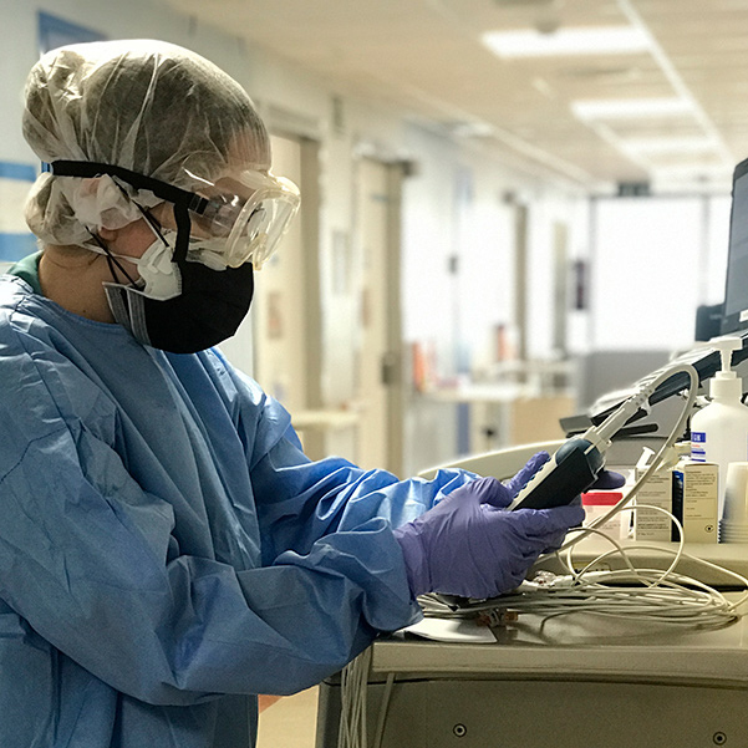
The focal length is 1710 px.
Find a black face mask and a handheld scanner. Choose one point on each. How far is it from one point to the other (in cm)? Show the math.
Black face mask: pixel (188, 309), depth ≈ 174.4 cm
Handheld scanner: pixel (576, 461), depth ≈ 163.6 cm
Difference across the image ≈ 40.6 cm
Depth difference = 174.4 - 163.6 = 10.8 cm
Straight-line distance = √(difference across the image² + depth difference²) = √(40.6² + 10.8²) = 42.0 cm
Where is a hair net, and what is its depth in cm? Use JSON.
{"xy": [132, 130], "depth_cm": 168.3}
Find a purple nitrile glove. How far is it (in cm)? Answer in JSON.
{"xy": [481, 538], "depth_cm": 163.1}
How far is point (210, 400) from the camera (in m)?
1.876
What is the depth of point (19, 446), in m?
1.579
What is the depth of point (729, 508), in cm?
186.0
